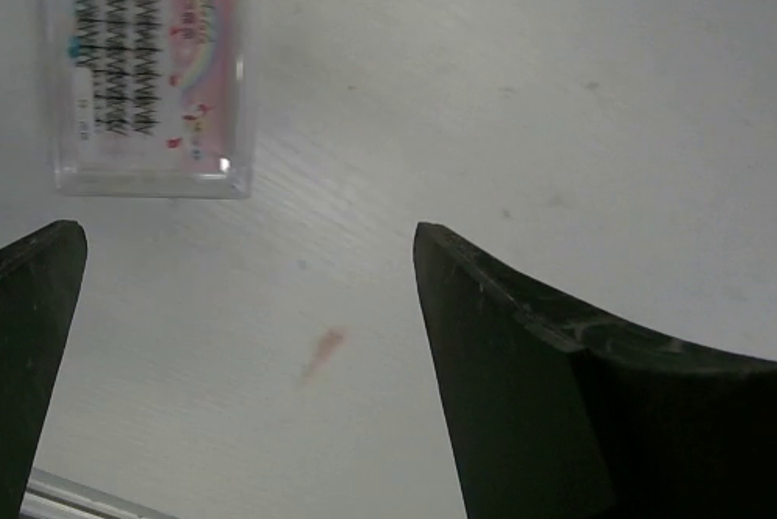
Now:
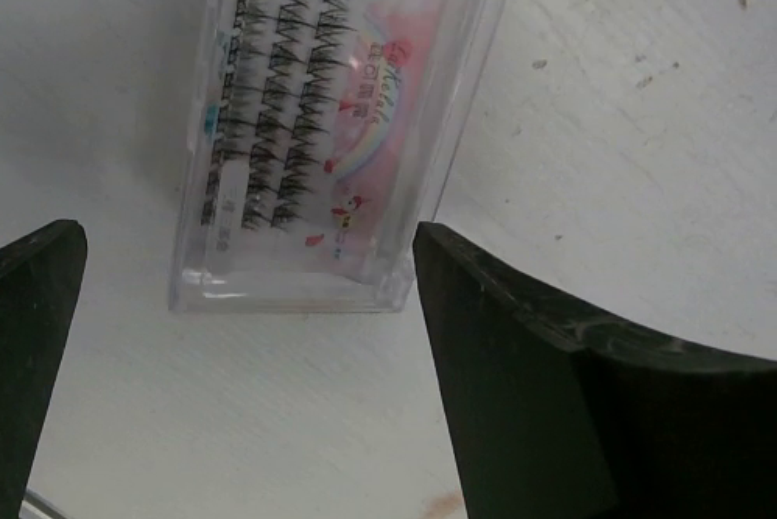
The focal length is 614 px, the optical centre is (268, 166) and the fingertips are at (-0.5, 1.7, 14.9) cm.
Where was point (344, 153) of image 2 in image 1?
[183, 69]
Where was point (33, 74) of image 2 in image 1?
out of view
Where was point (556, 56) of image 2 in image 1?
out of view
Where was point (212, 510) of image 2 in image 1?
[142, 407]
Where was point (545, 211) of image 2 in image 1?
[335, 68]
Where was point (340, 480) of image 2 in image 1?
[240, 346]
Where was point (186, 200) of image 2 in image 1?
[58, 111]
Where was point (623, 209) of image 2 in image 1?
[389, 54]
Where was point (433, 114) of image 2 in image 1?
[244, 31]
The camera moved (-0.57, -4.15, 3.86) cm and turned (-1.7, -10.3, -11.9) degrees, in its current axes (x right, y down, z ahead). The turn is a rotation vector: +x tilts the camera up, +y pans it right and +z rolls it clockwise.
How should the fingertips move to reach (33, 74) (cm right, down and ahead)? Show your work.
In image 1: out of view, so can't triangulate
Depth by eye ≈ 16.3 cm
Right of the camera = (x - centre x) · depth / focal length = (33 - 268) · 16.3 / 614 = -6.2 cm
Down from the camera = (y - centre y) · depth / focal length = (74 - 166) · 16.3 / 614 = -2.4 cm
From the fingertips = (right, down, depth) - fingertips = (-6.2, -2.4, 16.3) - (-0.5, 1.7, 14.9) = (-5.7, -4.1, 1.4) cm
If I closed now, would that point be between the fingertips? no
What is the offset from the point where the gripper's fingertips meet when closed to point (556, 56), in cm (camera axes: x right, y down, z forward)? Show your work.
In image 1: out of view, so can't triangulate
Depth by eye ≈ 14.3 cm
Right of the camera = (x - centre x) · depth / focal length = (556 - 268) · 14.3 / 614 = 6.7 cm
Down from the camera = (y - centre y) · depth / focal length = (56 - 166) · 14.3 / 614 = -2.6 cm
From the fingertips = (right, down, depth) - fingertips = (6.7, -2.6, 14.3) - (-0.5, 1.7, 14.9) = (7.2, -4.3, -0.6) cm
If I closed now, would that point be between the fingertips? no
